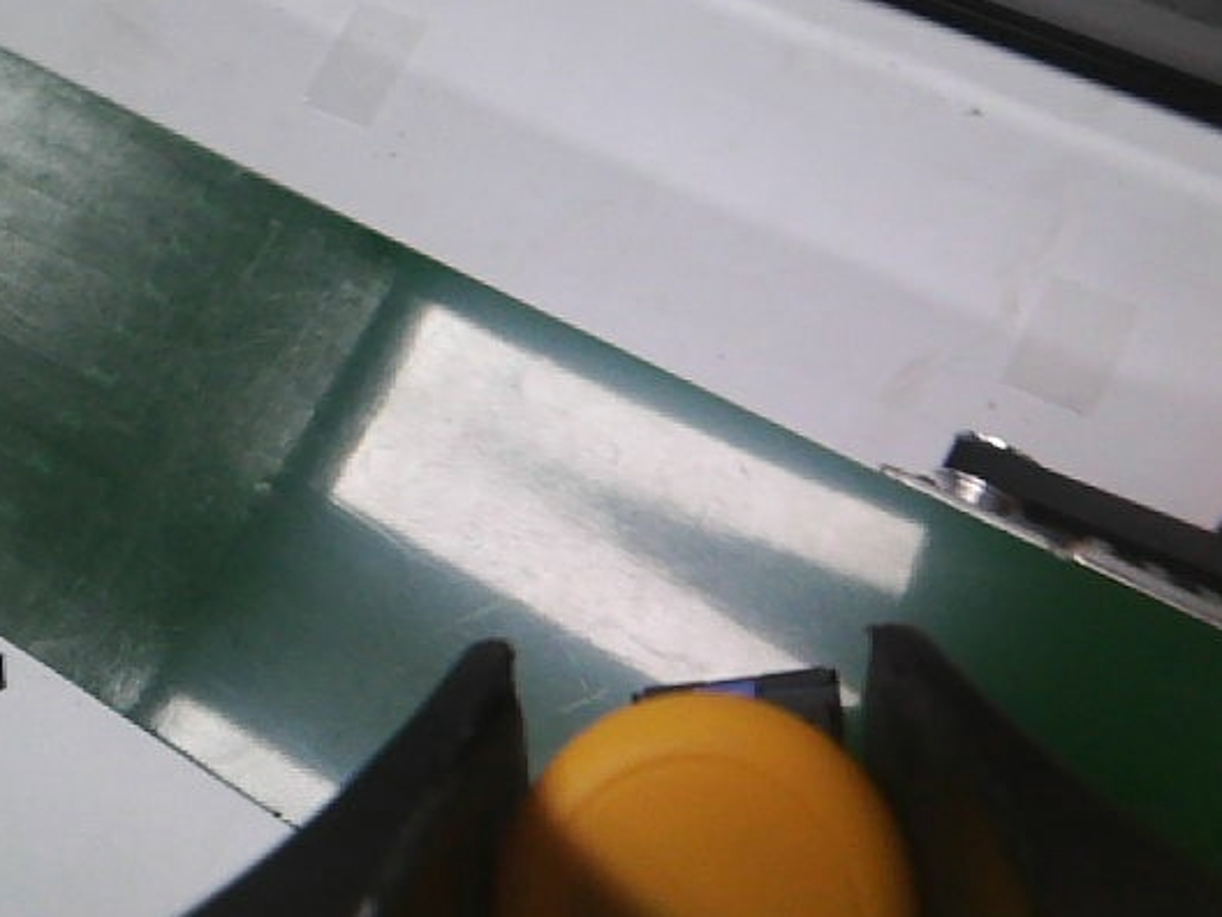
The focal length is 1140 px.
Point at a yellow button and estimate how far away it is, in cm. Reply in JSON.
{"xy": [704, 851], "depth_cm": 9.4}
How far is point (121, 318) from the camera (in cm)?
33.3
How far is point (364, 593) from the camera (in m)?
0.299
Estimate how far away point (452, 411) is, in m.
0.309
